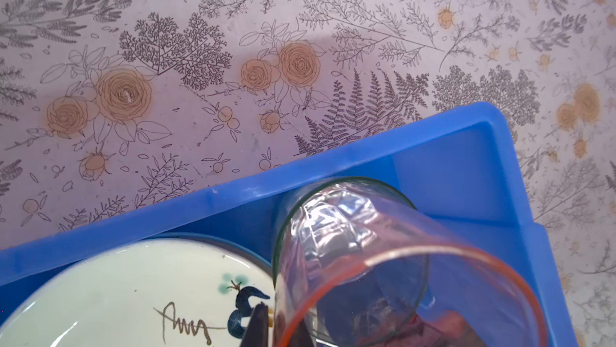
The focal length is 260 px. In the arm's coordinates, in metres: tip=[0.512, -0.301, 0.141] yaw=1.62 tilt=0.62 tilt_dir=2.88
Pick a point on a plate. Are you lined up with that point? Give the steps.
Plate: at (138, 320)
Spot straight below the gripper: (275, 320)
Offset right in the image ≈ -0.066 m
Offset up in the image ≈ -0.029 m
Image right, in the arm's axes = (cos(yaw), sin(yaw)) = (cos(1.62), sin(1.62)) = (-0.049, 0.999)
Image up, in the arm's axes = (-sin(yaw), cos(yaw)) = (-0.999, -0.049)
Move = offset right · image right + offset up · image up = -0.066 · (-0.049, 0.999) + (-0.029) · (-0.999, -0.049) = (0.032, -0.065) m
Goal = tip + move = (0.512, -0.301) + (0.032, -0.065) = (0.544, -0.366) m
Length of the move = √(0.032² + (-0.065)²) = 0.072 m
Lined up (within 0.02 m)? 0.072 ≥ 0.02, so no
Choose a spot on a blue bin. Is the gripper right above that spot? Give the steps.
Blue bin: at (446, 158)
Spot straight below the gripper: (275, 320)
Offset right in the image ≈ 0.143 m
Offset up in the image ≈ 0.068 m
Image right, in the arm's axes = (cos(yaw), sin(yaw)) = (cos(1.62), sin(1.62)) = (-0.049, 0.999)
Image up, in the arm's axes = (-sin(yaw), cos(yaw)) = (-0.999, -0.049)
Move = offset right · image right + offset up · image up = 0.143 · (-0.049, 0.999) + 0.068 · (-0.999, -0.049) = (-0.075, 0.140) m
Goal = tip + move = (0.512, -0.301) + (-0.075, 0.140) = (0.437, -0.161) m
Length of the move = √((-0.075)² + 0.140²) = 0.159 m
Lined up (within 0.02 m)? 0.159 ≥ 0.02, so no
